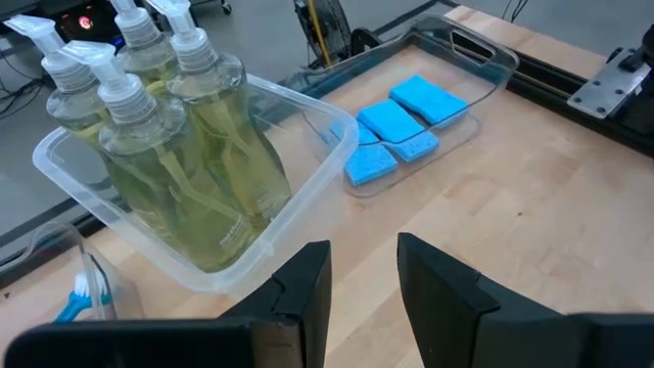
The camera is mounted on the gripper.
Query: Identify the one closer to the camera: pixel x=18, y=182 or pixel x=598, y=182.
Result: pixel x=598, y=182
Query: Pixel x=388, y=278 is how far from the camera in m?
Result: 0.352
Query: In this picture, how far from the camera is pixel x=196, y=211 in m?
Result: 0.277
